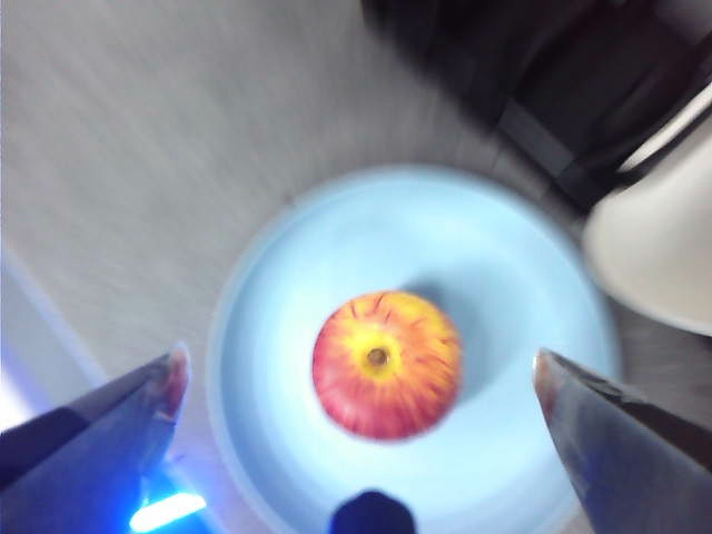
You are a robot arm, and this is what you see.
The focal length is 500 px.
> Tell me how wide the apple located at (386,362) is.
0.061 m
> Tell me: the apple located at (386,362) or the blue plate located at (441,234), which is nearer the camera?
The apple
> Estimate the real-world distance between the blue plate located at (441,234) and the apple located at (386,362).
0.092 m
